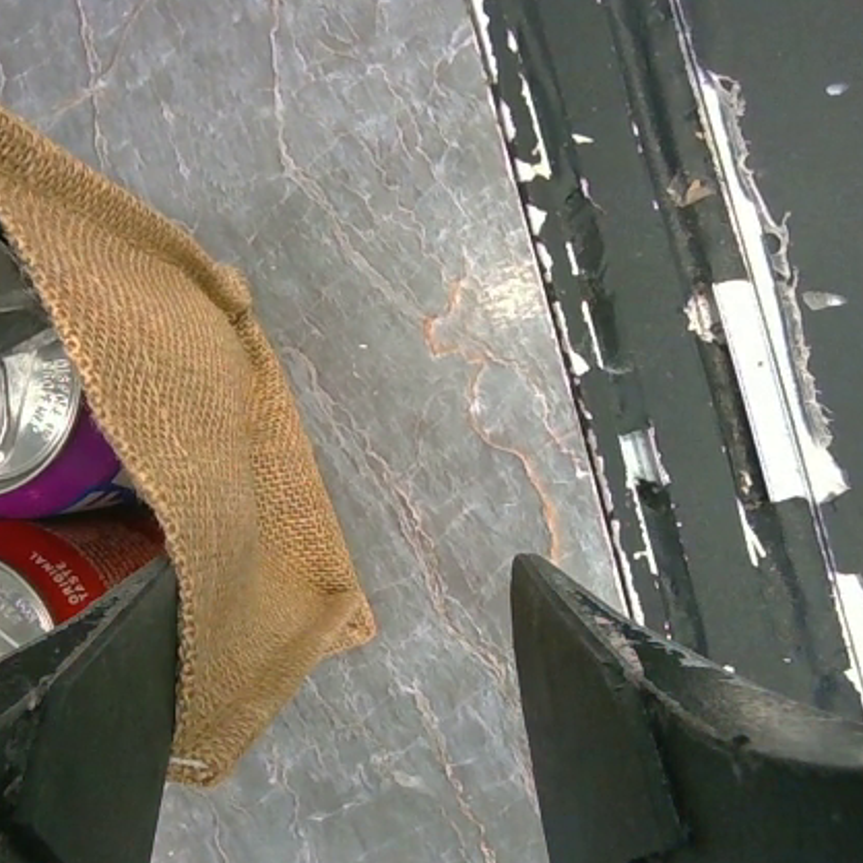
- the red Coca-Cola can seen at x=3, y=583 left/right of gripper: left
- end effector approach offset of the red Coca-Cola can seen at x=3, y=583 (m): 0.014
